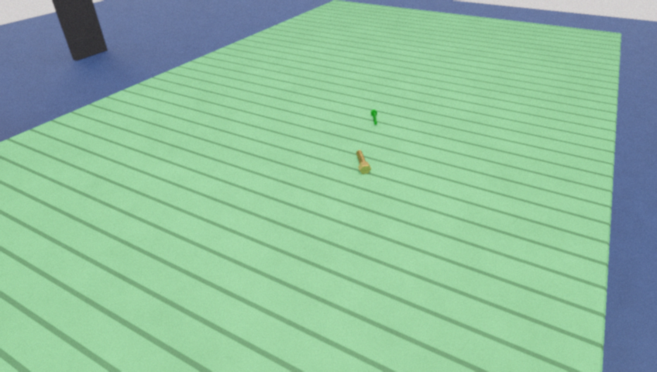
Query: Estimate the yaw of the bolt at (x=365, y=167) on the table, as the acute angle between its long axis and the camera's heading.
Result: 7 deg
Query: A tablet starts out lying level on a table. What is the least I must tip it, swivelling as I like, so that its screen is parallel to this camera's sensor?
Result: 55 deg
